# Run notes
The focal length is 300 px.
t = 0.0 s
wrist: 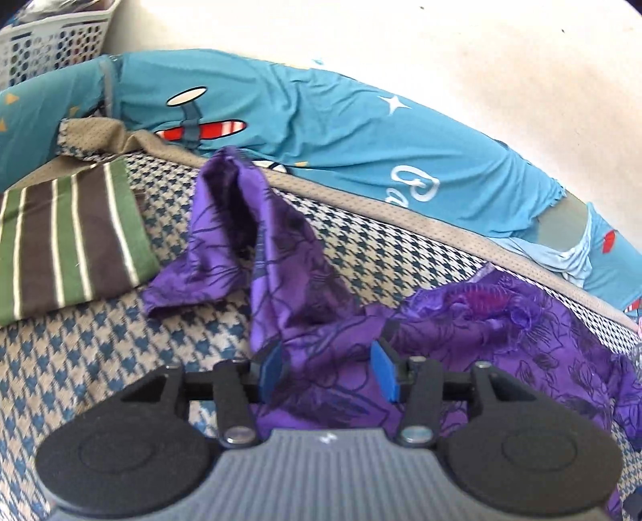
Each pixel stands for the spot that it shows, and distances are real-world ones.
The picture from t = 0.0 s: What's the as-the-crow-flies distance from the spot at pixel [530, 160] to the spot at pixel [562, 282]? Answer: 0.247 meters
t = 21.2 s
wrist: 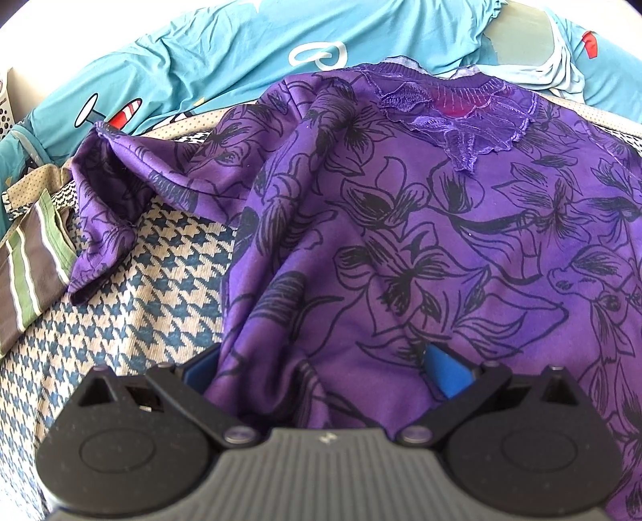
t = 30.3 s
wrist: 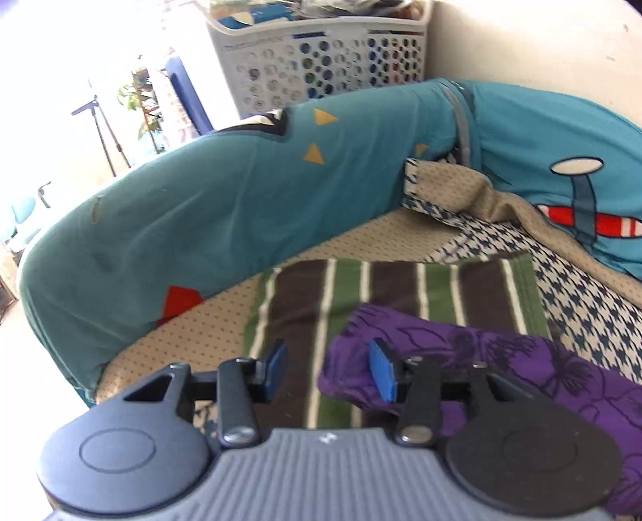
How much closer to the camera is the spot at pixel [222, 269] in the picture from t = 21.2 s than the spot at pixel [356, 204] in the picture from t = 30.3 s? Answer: 0.107 meters
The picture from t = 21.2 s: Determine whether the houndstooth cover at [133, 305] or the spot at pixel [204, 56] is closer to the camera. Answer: The houndstooth cover at [133, 305]
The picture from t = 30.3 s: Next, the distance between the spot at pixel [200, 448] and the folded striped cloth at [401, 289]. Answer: 0.209 meters
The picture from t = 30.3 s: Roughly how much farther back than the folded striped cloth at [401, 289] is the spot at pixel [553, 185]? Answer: 0.046 meters
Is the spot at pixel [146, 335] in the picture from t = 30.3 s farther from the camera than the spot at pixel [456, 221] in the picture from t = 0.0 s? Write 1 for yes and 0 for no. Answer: 0
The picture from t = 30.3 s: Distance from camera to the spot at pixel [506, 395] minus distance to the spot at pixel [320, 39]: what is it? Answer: -0.219 meters
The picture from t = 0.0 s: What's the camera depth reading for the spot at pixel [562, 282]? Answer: 0.448 meters
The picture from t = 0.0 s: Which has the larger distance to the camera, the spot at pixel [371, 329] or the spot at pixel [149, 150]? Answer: The spot at pixel [149, 150]
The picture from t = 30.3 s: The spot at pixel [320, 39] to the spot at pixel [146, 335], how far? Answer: 0.401 meters
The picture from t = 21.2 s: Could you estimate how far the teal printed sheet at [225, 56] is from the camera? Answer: 0.308 meters
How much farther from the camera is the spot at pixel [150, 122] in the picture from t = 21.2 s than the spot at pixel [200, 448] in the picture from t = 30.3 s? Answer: 0.292 meters
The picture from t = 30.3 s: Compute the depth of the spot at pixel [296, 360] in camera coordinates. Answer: 0.207 meters
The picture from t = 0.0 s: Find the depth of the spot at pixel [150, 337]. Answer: 0.212 meters
